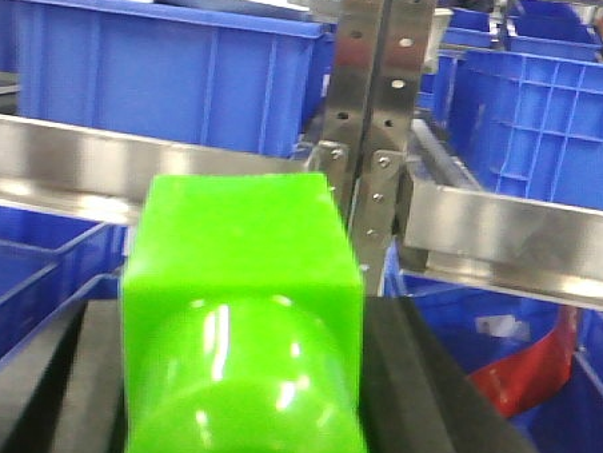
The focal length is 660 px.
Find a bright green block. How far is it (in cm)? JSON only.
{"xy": [242, 283], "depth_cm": 8.2}
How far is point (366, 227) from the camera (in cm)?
77.2
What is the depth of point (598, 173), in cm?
79.1
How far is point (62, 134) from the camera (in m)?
0.717
